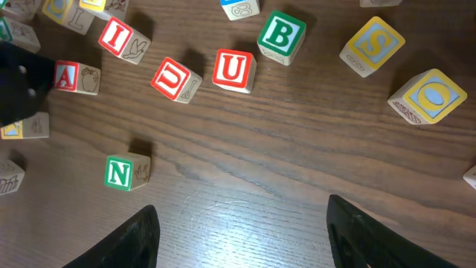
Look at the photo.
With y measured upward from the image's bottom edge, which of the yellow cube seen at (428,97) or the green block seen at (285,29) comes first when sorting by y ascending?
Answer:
the yellow cube
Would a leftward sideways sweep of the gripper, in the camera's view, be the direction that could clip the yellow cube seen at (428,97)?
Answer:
no
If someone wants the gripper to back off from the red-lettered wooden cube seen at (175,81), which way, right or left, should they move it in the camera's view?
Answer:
right
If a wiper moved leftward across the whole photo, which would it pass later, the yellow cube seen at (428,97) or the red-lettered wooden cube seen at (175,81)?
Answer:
the red-lettered wooden cube
